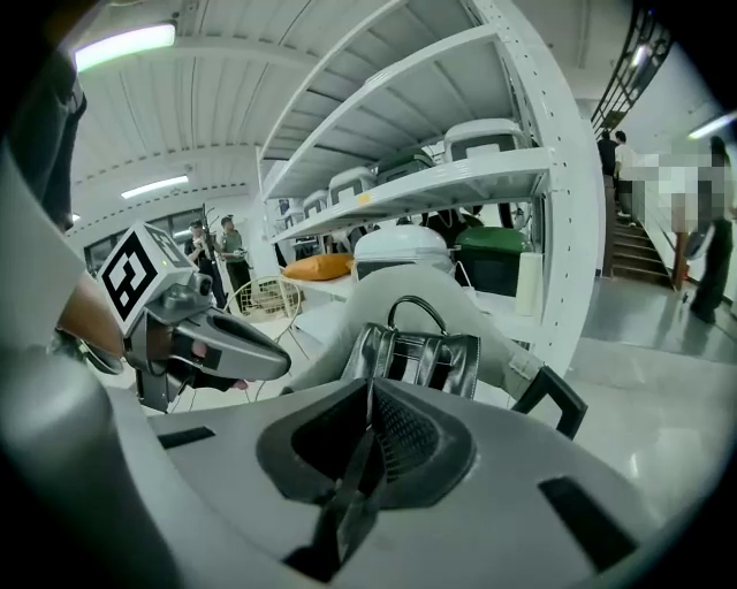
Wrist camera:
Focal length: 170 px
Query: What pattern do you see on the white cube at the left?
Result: It has a black and white square marker pattern.
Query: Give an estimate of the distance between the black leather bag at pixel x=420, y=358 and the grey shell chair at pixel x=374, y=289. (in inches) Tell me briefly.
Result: I get 8.5 inches.
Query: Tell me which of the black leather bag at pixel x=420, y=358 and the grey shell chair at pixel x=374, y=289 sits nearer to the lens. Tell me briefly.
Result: Closer: the black leather bag
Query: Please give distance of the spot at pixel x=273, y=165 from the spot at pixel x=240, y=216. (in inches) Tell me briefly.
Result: Looks like 61.9 inches.
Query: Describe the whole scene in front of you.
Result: You are in a bright indoor space with a large white metal shelving unit holding several lidded bins and an orange pillow-like item. A shiny black bag with a handle sits in front of you, and another gripper device with a marker cube is at the left. People are standing in the background, and there is a staircase on the right.
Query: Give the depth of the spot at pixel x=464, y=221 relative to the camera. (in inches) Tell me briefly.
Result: About 35.5 inches.
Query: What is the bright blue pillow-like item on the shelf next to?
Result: It's orange, not blue, and it's beside a white-lidded bin.
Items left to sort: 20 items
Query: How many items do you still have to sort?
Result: 20 items
